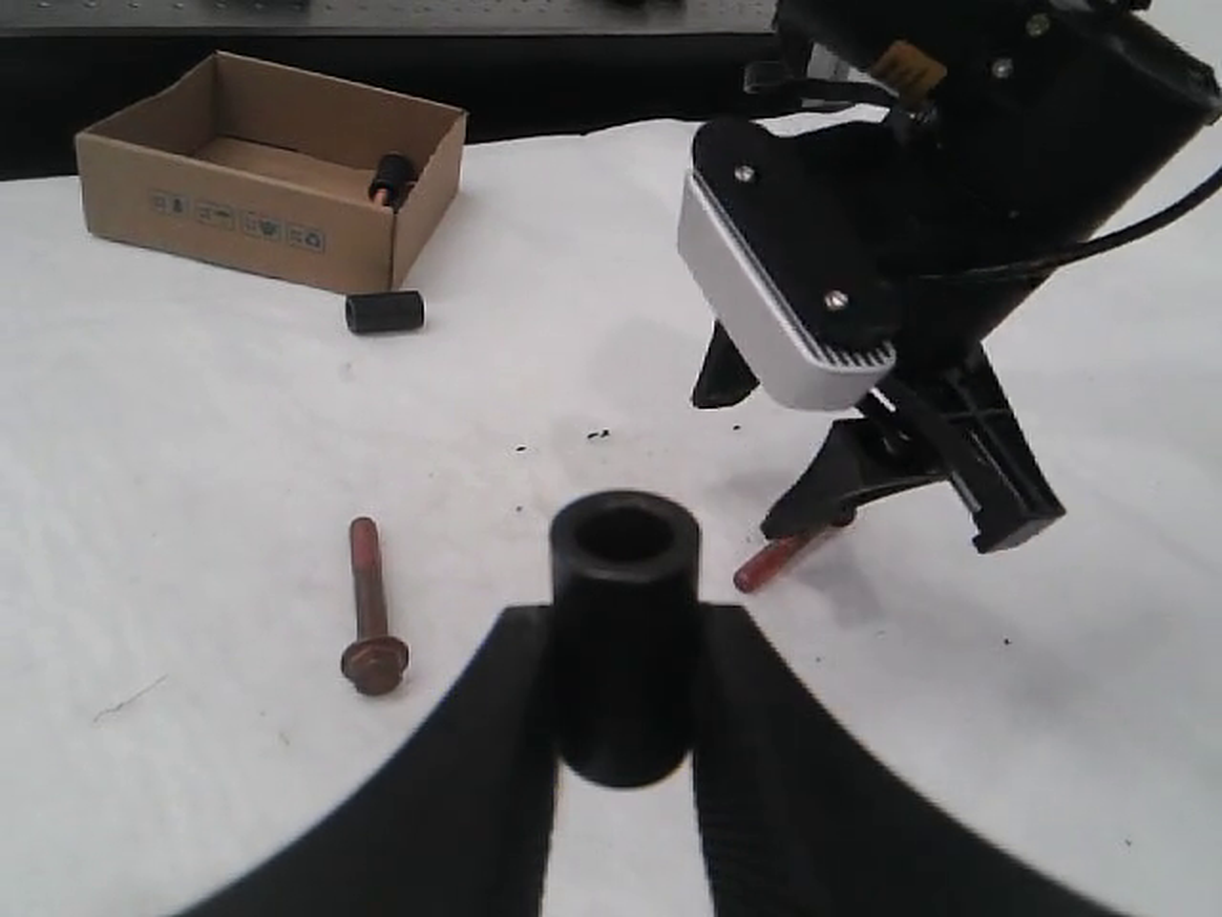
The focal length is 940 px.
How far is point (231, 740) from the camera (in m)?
0.260
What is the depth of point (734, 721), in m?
0.089
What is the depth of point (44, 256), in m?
0.424
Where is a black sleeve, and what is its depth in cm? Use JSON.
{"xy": [625, 593], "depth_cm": 10.2}
